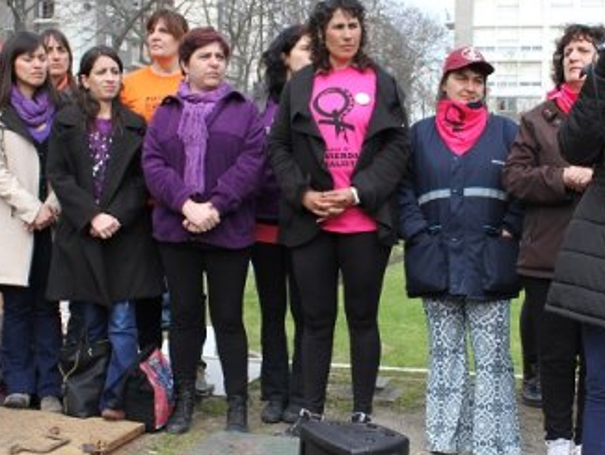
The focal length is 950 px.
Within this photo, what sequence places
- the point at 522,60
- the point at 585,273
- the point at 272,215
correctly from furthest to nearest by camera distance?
the point at 522,60
the point at 272,215
the point at 585,273

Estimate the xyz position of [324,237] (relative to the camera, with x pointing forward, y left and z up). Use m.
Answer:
(4.80, -0.11, -0.05)

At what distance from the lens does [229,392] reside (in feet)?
16.9

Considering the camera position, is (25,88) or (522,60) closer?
(25,88)

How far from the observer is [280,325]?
5.51 meters

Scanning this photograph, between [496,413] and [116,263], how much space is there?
7.22 feet

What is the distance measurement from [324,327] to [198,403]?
4.34ft

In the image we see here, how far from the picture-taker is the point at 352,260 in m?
4.75

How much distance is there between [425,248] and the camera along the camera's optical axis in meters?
4.67

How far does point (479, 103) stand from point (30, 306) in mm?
2774

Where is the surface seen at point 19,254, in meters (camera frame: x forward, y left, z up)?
(5.34, 1.58, -0.15)

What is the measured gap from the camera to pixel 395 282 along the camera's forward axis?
13.4 metres

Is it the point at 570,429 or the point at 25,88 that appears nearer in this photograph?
the point at 570,429

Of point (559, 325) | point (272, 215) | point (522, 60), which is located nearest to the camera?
point (559, 325)

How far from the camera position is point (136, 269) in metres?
5.30

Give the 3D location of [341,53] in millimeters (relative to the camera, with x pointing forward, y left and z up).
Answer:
(4831, -199, 881)

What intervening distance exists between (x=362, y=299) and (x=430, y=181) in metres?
0.68

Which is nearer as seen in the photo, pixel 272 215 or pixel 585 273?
pixel 585 273

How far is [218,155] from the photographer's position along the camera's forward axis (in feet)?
16.5

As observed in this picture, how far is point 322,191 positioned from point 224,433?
1341mm

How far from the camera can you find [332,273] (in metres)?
4.85

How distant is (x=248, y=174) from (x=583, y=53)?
5.95ft

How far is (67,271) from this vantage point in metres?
5.26
